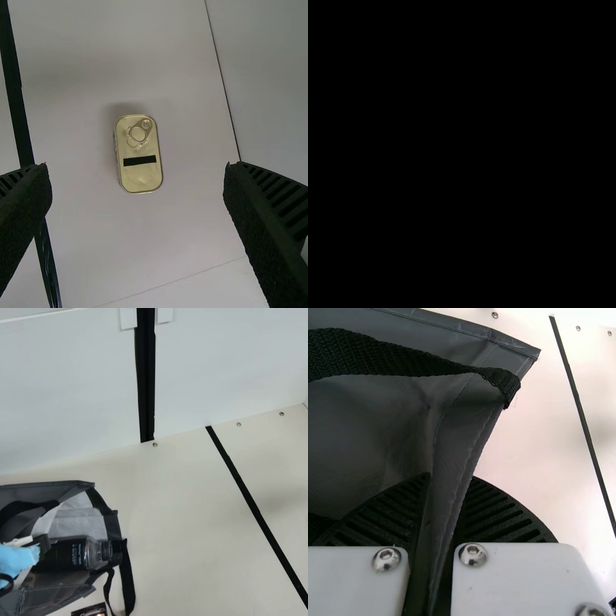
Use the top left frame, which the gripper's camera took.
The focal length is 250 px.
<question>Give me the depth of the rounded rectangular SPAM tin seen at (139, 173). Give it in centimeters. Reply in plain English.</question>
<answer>The camera sees the rounded rectangular SPAM tin seen at (139, 173) at a depth of 32.3 cm.</answer>
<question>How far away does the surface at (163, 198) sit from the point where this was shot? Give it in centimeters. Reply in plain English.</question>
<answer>The camera is separated from the surface at (163, 198) by 37.3 cm.</answer>
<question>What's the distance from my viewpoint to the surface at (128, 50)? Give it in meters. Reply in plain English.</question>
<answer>The camera is separated from the surface at (128, 50) by 0.383 m.</answer>
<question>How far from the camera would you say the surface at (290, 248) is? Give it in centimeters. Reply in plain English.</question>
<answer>The surface at (290, 248) sits 6.5 cm from the camera.</answer>
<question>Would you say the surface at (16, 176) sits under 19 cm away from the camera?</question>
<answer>Yep</answer>
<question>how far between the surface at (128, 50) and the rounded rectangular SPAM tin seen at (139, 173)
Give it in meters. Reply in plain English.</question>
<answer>The Euclidean distance from the surface at (128, 50) to the rounded rectangular SPAM tin seen at (139, 173) measures 0.193 m.</answer>
